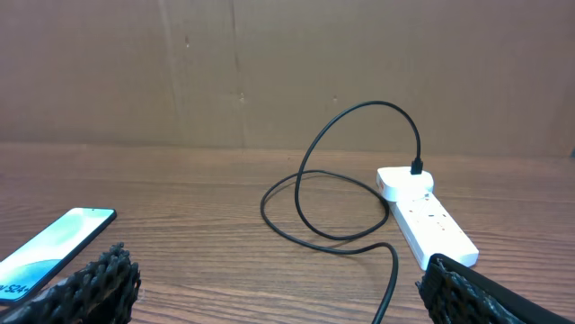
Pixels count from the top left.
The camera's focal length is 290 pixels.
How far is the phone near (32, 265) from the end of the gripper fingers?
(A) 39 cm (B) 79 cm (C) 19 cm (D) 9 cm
A
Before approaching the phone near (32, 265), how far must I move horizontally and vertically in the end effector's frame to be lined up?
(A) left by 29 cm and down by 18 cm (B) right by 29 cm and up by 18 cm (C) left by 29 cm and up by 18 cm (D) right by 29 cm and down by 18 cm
A
